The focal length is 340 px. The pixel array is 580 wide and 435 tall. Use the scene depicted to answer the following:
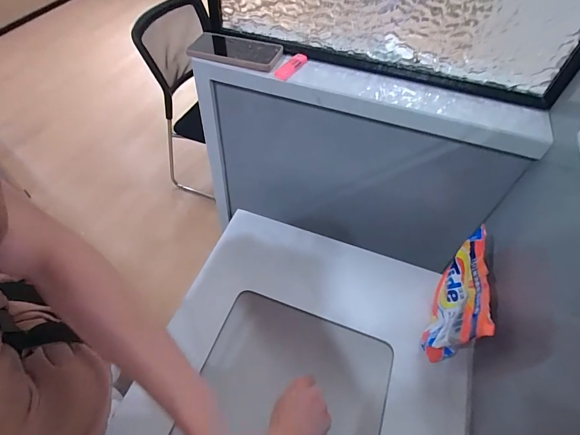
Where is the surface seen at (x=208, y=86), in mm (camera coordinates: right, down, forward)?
(-156, -251, 652)

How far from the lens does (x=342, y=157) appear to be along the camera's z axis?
69.0cm

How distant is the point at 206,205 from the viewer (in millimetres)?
1732

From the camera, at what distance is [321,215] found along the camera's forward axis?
2.676 ft

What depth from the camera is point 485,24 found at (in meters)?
0.518

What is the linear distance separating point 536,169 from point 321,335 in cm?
45.1

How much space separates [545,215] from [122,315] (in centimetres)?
56.4

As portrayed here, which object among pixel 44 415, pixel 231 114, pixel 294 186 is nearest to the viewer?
pixel 44 415

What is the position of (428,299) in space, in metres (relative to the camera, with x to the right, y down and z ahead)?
(0.258, 0.153, 0.653)

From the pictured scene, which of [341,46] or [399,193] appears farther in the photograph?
[399,193]

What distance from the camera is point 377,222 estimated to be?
0.790 meters

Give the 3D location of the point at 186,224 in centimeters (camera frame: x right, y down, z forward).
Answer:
(-52.7, 3.4, 173.0)

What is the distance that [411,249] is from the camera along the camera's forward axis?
803 millimetres

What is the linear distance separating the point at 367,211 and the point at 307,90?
31.3 centimetres

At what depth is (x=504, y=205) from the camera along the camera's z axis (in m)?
0.630

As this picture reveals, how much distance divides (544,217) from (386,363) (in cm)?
33.4

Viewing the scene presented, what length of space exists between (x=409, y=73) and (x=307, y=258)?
392 mm

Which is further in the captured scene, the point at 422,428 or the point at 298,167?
the point at 298,167

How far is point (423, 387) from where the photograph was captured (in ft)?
1.867

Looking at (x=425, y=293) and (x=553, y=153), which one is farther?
(x=425, y=293)

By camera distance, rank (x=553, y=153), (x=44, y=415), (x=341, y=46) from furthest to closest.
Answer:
(x=341, y=46), (x=553, y=153), (x=44, y=415)

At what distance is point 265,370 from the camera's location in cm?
62.2

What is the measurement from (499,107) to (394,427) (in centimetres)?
54.7
